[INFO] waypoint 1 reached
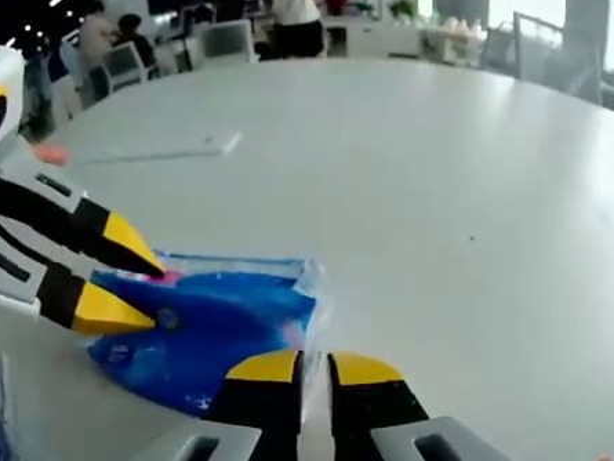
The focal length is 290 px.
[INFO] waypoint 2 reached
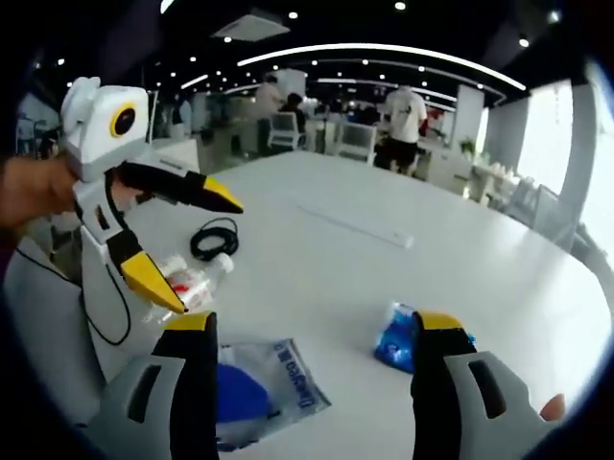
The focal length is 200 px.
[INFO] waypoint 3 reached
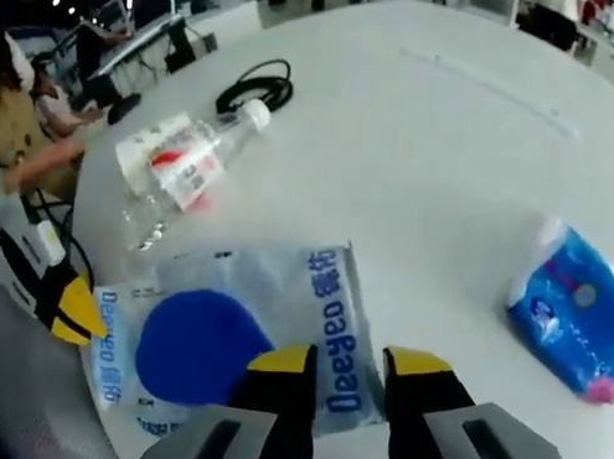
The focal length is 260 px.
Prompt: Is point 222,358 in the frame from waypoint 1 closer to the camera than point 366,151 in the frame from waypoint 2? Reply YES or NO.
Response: YES

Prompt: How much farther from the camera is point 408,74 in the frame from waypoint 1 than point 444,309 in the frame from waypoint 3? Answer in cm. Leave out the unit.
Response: 44.5

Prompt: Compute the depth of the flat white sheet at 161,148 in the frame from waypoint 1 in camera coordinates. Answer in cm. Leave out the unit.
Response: 36.1

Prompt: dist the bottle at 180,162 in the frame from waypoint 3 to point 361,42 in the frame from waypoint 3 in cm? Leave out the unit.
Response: 39.4

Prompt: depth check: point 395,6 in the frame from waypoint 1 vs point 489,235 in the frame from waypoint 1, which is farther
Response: point 395,6 in the frame from waypoint 1

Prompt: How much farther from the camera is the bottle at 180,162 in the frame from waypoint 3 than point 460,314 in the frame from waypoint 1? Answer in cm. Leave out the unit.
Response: 3.1

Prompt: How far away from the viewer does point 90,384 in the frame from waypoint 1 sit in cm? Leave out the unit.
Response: 12.9

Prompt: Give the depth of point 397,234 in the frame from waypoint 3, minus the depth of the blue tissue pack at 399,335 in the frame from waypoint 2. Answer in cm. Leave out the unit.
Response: -5.3

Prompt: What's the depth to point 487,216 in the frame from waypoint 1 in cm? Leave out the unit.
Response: 21.4

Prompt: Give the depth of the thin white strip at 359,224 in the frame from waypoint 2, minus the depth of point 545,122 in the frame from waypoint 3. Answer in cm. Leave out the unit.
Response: 28.8

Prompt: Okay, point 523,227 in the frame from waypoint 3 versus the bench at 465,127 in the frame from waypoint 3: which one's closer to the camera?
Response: point 523,227 in the frame from waypoint 3

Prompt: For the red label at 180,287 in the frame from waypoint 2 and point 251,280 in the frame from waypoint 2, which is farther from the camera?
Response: point 251,280 in the frame from waypoint 2

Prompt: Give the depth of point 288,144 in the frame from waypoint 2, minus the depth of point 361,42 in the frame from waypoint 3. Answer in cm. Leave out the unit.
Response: 239.0

